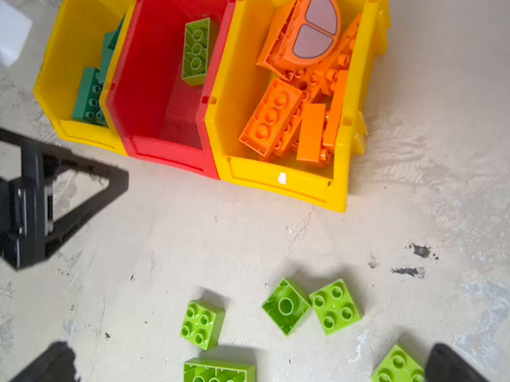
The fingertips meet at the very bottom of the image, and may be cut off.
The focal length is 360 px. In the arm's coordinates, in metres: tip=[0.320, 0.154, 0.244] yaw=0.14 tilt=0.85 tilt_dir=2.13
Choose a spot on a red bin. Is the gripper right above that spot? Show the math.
Red bin: at (154, 73)
Spot straight below the gripper: (365, 309)
Error right in the picture: about -0.193 m
Error up in the picture: about 0.226 m
Picture right, in the arm's axes = (cos(yaw), sin(yaw)) = (cos(0.14), sin(0.14)) = (0.990, 0.140)
Picture up, in the arm's axes = (-sin(yaw), cos(yaw)) = (-0.140, 0.990)
Move = error right * picture right + error up * picture up = -0.193 * (0.990, 0.140) + 0.226 * (-0.140, 0.990) = (-0.223, 0.197) m
New position = tip + move = (0.320, 0.154) + (-0.223, 0.197) = (0.097, 0.351) m
Length of the move = sqrt((-0.223)^2 + 0.197^2) = 0.298 m
Lined up (within 0.02 m)? 0.298 >= 0.02, so no
